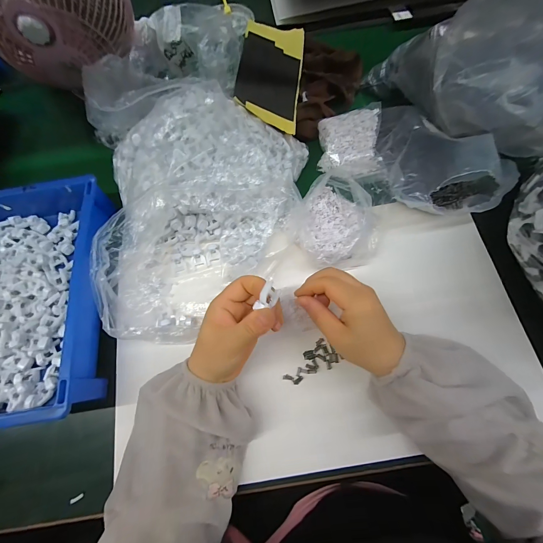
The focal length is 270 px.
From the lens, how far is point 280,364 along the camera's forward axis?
32.8 cm

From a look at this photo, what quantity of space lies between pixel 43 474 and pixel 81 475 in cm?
4.6

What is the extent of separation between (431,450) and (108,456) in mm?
352

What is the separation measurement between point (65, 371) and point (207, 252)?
0.675 ft

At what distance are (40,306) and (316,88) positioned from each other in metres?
0.503

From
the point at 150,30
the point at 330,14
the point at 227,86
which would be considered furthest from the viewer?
the point at 330,14

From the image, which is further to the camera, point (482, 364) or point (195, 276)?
point (195, 276)

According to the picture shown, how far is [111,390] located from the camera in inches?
13.00

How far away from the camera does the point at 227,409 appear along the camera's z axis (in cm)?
26.0

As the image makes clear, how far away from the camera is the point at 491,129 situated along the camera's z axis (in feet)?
1.005

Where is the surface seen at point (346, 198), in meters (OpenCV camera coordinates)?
(0.103, -0.102, 0.368)

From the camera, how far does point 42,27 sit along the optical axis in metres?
0.360

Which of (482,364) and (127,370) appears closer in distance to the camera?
(482,364)

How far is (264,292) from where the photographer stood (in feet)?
0.773

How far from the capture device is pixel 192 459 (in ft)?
0.823

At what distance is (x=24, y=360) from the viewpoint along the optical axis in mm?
319

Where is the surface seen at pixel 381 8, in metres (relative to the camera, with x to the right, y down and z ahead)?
(0.226, -0.544, 0.549)

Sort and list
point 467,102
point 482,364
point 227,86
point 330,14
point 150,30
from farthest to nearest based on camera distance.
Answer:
point 330,14, point 150,30, point 227,86, point 467,102, point 482,364

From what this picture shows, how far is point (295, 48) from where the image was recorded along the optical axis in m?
0.437

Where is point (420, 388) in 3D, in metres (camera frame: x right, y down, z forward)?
(0.131, 0.104, 0.235)

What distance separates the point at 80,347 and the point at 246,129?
33.3 centimetres

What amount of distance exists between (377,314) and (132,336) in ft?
0.863

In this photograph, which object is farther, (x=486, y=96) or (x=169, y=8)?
(x=169, y=8)
